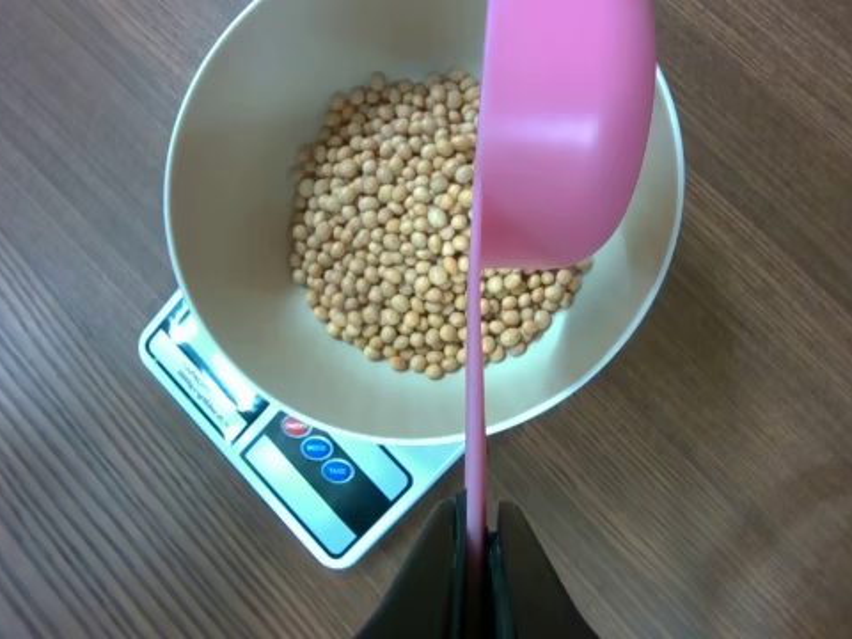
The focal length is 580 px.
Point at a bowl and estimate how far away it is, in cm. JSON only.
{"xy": [300, 50], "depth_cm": 21.5}
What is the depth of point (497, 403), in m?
0.193
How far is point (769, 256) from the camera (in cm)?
27.0
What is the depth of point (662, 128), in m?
0.179
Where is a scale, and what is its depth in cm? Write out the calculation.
Location: (339, 485)
Endpoints: (152, 374), (405, 511)
Apparent size = √((405 − 152)² + (511 − 374)²) = 288 px
Physical size ≈ 14.1 cm
Distance from the camera = focal length × physical size ÷ apparent size = 580 × 14.1 ÷ 288 = 28.4 cm
